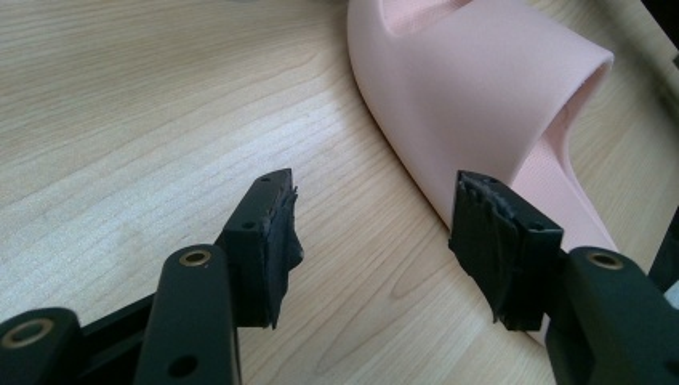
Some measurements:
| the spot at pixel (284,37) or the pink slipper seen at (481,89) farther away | The spot at pixel (284,37) |
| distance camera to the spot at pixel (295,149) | 17 centimetres |
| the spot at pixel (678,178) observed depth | 33 centimetres |
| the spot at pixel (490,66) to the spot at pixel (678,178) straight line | 31 centimetres |
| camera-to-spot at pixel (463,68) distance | 16 centimetres |
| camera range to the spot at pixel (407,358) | 16 centimetres |
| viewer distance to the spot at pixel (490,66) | 16 centimetres |
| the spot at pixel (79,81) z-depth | 14 centimetres |
